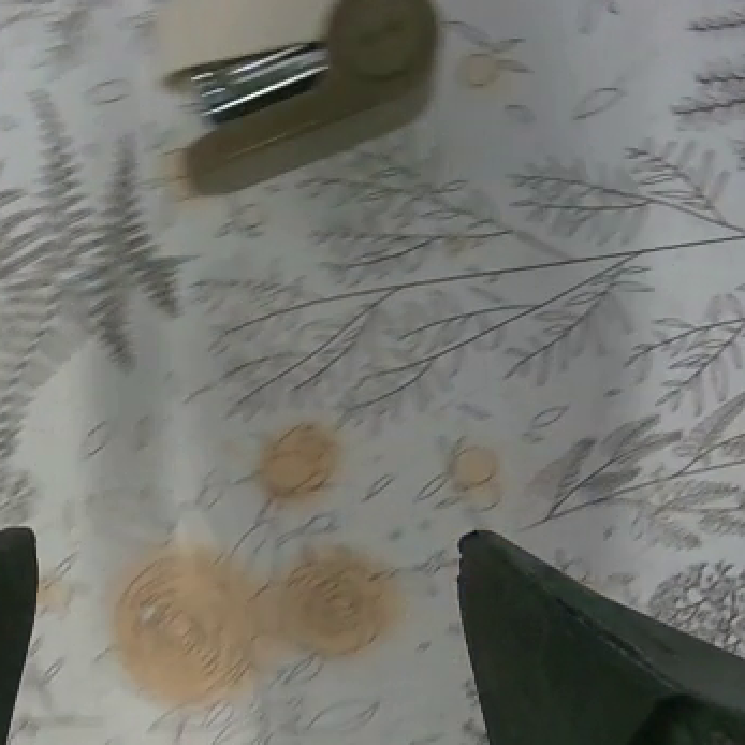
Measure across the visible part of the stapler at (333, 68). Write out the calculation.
Real span ~ 5.6 cm
Edge pixels: (193, 96), (437, 48)
Span in pixels = sqrt((437 - 193)**2 + (96 - 48)**2) = 249 px
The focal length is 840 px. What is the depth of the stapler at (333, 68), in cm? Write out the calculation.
Distance from the camera = focal length * real span / span in pixels = 840 * 5.6 / 249 = 18.9 cm
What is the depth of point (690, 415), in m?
0.202
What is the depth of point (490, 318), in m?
0.208
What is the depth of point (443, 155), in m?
0.206
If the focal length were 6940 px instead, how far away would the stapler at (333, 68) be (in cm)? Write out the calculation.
Distance from the camera = focal length * real span / span in pixels = 6940 * 5.6 / 249 = 156.1 cm
